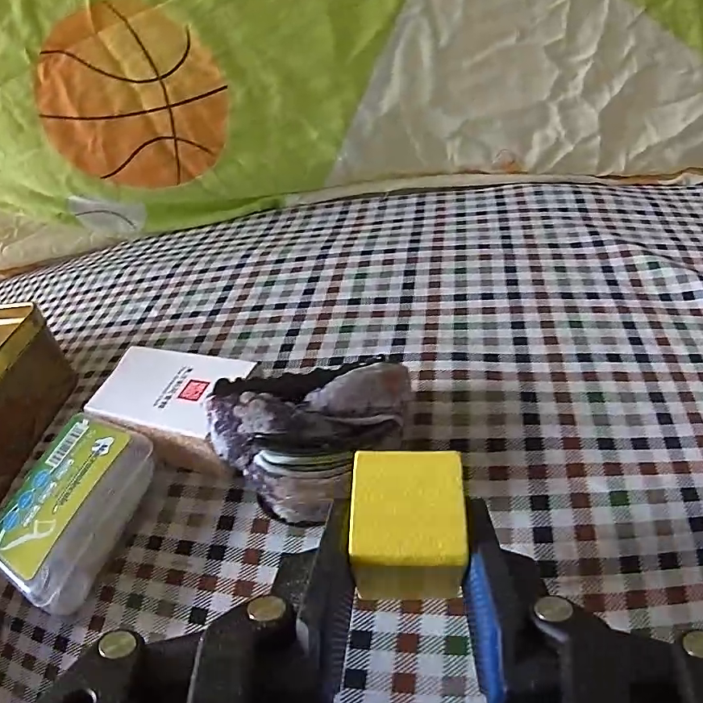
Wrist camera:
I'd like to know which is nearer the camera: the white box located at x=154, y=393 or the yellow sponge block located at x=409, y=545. yellow sponge block
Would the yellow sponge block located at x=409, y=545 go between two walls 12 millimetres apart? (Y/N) N
